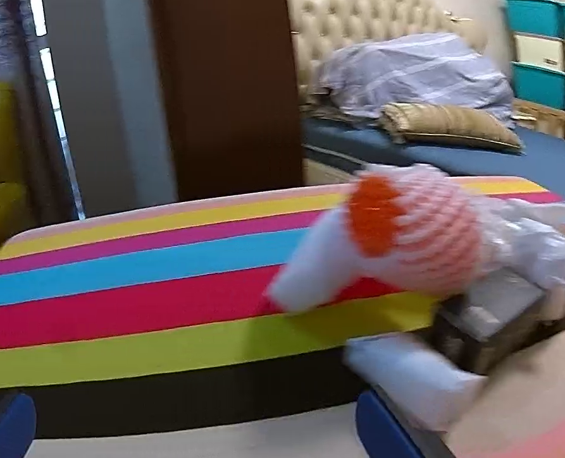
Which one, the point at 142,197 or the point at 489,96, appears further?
the point at 489,96

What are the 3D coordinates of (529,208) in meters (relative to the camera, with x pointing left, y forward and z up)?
(-0.228, 0.305, 0.027)

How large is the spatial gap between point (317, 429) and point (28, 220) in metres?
1.265

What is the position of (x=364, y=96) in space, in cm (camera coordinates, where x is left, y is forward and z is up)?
(-39.0, 167.9, 59.8)

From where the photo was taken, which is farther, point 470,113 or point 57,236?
point 470,113

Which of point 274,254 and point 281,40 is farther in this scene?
point 281,40

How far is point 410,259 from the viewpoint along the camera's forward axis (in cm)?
19.0

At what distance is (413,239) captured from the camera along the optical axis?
187 millimetres

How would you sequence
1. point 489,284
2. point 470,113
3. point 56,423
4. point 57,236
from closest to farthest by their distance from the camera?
1. point 56,423
2. point 489,284
3. point 57,236
4. point 470,113

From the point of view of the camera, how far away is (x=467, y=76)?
1.832 meters

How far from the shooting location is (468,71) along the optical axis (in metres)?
1.847

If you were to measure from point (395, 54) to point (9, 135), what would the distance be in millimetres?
1745

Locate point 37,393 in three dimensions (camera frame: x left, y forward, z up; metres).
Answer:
(0.151, 0.193, -0.102)

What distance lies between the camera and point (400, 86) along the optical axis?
67.07 inches

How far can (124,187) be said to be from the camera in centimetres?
149.2

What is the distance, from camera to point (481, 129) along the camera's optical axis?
4.431ft

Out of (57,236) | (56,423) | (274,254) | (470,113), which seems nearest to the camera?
(56,423)

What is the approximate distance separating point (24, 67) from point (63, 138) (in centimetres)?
38.5

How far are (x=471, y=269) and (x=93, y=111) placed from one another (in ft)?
4.860

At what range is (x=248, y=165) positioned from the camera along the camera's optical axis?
0.779 metres

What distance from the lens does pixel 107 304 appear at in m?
0.284

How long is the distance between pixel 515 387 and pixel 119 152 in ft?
4.997
